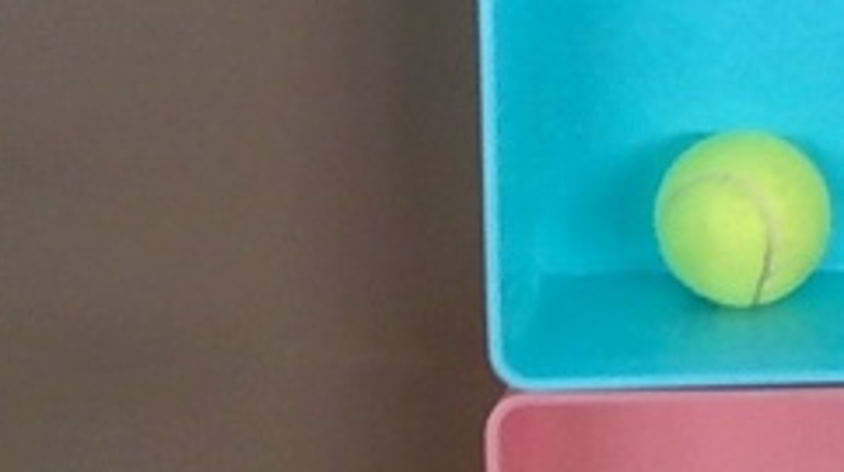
Operator: Could you tell me the width of the tennis ball (inches)?
Robot: Approx. 2.5 inches
Operator: Let me know the depth of the tennis ball. [inches]
Robot: Approx. 19.3 inches
